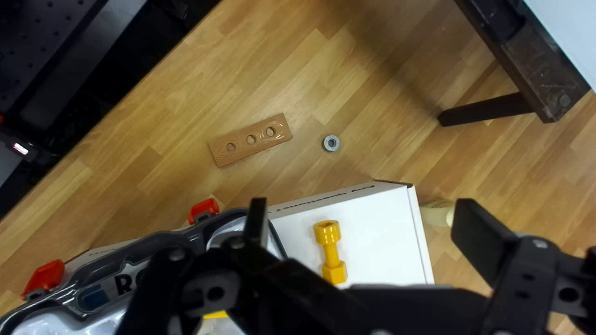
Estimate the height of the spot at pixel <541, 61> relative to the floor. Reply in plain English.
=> It's 7.5 inches up.
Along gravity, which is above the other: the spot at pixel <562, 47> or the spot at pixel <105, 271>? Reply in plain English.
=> It's the spot at pixel <562, 47>.
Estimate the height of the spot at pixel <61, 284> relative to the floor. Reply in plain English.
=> Its height is 5.9 inches.
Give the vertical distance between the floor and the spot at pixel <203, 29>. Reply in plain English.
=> Its height is 0.0 inches.
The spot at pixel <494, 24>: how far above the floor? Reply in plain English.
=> It's 7.6 inches up.
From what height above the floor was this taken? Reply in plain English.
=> It's 19.2 inches up.
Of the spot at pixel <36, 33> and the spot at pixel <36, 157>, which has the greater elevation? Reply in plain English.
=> It's the spot at pixel <36, 157>.
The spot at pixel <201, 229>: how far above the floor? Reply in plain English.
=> Its height is 6.0 inches.
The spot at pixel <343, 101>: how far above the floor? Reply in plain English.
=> Its height is 0.0 inches.
